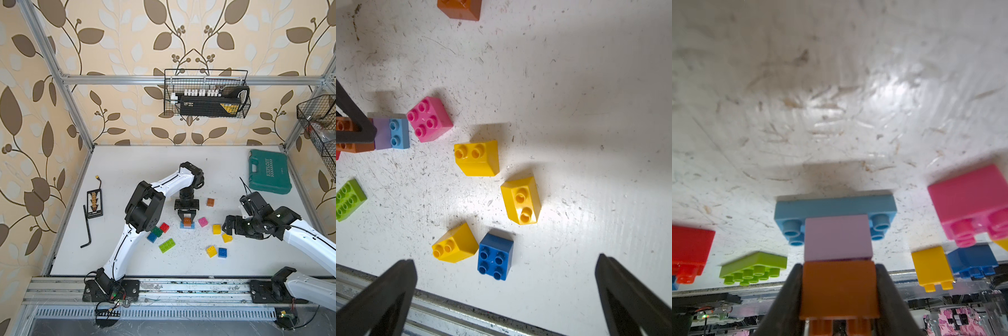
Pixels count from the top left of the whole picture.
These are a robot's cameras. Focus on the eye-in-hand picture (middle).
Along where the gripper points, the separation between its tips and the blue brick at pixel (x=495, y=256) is 2.6 inches.
